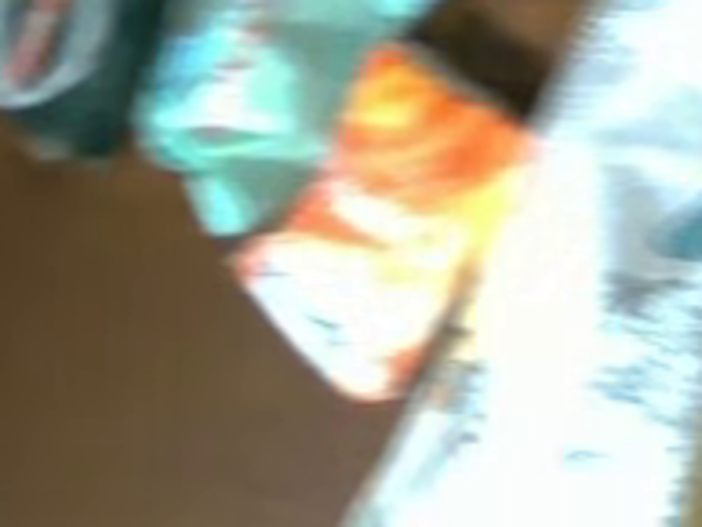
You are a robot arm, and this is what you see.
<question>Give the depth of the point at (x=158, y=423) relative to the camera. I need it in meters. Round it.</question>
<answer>0.34 meters.</answer>
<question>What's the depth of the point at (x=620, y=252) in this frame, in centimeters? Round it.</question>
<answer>20 centimeters.</answer>
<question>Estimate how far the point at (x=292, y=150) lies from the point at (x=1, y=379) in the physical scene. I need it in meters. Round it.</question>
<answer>0.16 meters.</answer>
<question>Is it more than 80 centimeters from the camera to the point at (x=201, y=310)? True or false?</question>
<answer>False.</answer>
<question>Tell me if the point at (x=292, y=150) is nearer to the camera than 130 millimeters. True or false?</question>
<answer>False.</answer>
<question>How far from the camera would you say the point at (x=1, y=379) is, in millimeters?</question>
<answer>386 millimeters.</answer>
